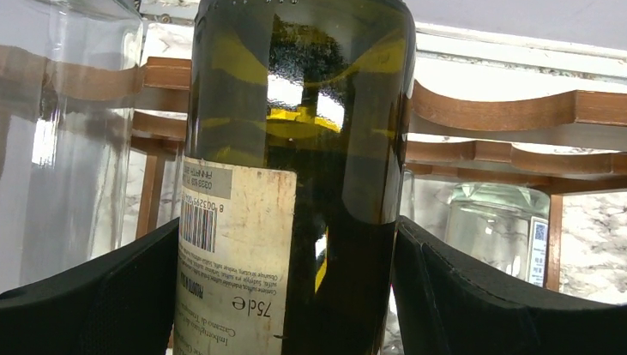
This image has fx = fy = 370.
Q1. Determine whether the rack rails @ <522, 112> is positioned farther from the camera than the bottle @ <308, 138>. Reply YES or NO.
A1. YES

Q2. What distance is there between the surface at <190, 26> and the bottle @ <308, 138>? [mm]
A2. Approximately 433mm.

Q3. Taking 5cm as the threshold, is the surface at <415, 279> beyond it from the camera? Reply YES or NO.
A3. YES

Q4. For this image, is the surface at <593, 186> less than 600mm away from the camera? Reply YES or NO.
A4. YES

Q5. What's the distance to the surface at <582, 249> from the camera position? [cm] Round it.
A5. The camera is 41cm from the surface at <582, 249>.

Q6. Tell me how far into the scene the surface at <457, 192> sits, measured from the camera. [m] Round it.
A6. 0.37m or so.

